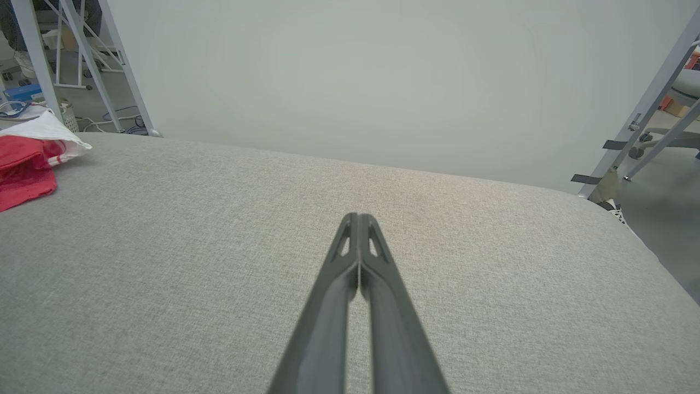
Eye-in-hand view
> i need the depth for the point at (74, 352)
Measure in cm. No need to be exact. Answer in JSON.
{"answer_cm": 19}
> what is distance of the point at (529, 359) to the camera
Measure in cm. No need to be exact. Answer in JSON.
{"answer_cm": 21}
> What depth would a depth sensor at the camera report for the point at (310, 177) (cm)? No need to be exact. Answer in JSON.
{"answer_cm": 40}
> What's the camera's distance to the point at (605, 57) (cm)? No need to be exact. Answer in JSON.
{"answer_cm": 47}
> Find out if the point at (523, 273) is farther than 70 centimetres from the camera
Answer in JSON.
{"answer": false}
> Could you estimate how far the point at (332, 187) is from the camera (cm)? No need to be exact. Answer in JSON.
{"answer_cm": 38}
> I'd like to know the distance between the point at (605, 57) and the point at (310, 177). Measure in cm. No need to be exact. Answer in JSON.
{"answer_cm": 59}
